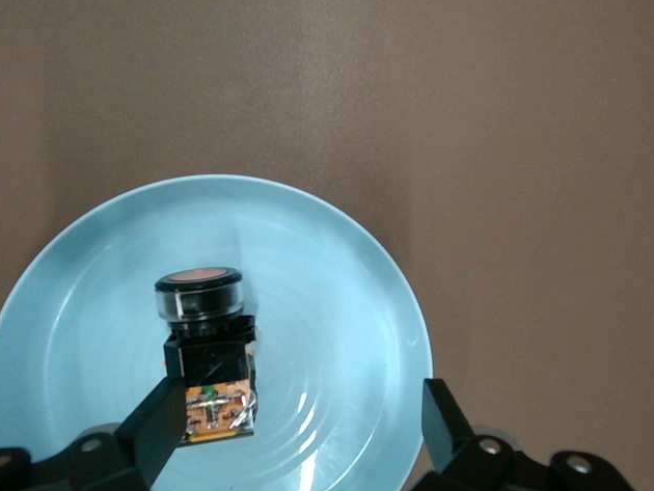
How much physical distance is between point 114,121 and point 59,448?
145mm

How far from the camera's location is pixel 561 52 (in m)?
0.203

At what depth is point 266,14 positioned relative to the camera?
0.599 feet

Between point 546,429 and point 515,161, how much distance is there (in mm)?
146

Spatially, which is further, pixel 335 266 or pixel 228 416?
pixel 335 266

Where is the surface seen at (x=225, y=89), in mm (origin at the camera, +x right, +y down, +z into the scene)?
(-46, -70, 182)

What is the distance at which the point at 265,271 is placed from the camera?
184mm

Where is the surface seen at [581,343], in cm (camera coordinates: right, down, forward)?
(13.9, 5.3, 21.6)

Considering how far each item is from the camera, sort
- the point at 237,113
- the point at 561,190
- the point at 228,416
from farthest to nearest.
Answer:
the point at 561,190 > the point at 237,113 > the point at 228,416

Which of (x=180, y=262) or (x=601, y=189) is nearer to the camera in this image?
(x=180, y=262)

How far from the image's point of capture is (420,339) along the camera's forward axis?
0.604 feet

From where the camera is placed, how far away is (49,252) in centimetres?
15.9

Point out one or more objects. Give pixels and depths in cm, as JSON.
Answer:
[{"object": "orange switch", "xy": [207, 354], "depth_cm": 15.8}]

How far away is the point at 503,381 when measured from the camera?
8.29 inches

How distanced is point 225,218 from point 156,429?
0.290 feet

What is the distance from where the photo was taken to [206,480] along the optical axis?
186 mm

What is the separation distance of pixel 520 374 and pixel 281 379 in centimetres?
12.7

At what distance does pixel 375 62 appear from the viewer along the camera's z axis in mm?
191
